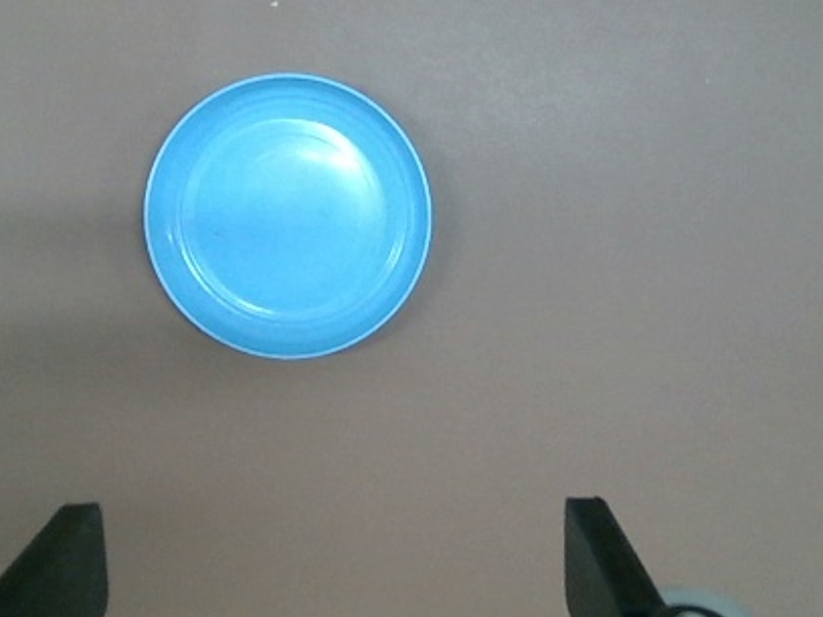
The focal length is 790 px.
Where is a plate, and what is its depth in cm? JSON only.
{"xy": [286, 197], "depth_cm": 55.2}
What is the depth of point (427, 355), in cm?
57.5
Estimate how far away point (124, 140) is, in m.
0.549
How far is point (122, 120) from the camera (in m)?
0.548
